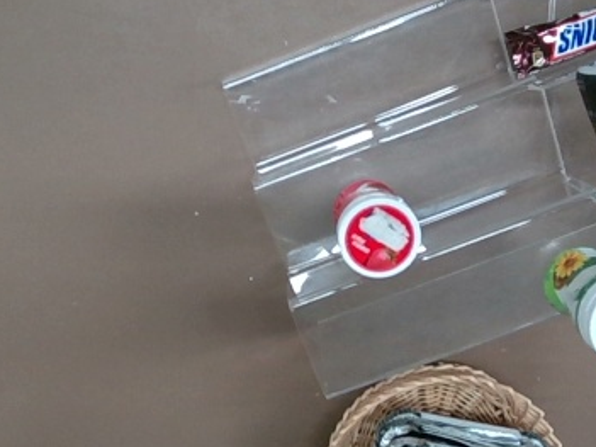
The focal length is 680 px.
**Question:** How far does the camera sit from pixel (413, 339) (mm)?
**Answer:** 500

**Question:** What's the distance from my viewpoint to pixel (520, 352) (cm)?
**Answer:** 62.1

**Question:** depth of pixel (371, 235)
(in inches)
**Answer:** 16.1

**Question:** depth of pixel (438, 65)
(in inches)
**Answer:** 22.0

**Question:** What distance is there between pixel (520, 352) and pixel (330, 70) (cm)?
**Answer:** 31.3

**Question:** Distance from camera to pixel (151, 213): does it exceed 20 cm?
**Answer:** Yes

